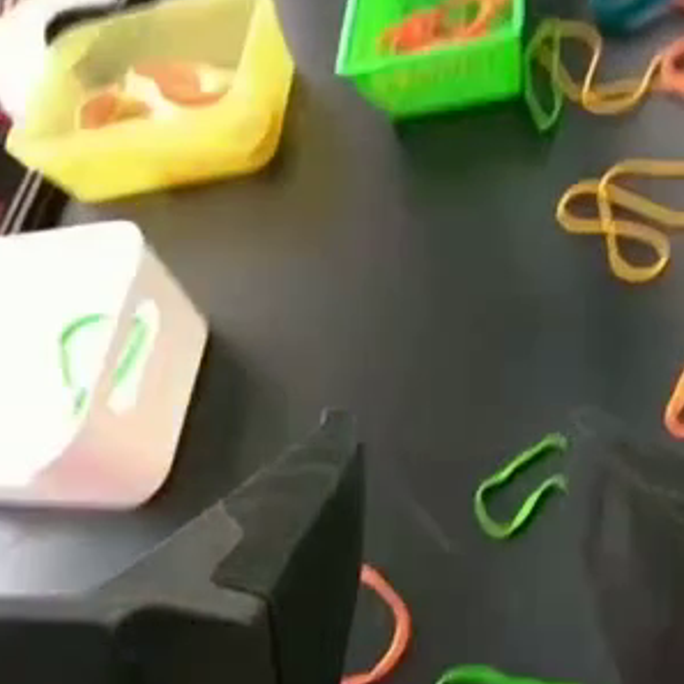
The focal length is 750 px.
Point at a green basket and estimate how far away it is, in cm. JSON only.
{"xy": [464, 74], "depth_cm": 44.5}
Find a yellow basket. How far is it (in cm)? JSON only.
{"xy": [217, 28], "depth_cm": 54.5}
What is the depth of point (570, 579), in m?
0.311
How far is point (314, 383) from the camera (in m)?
0.406
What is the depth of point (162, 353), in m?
0.403
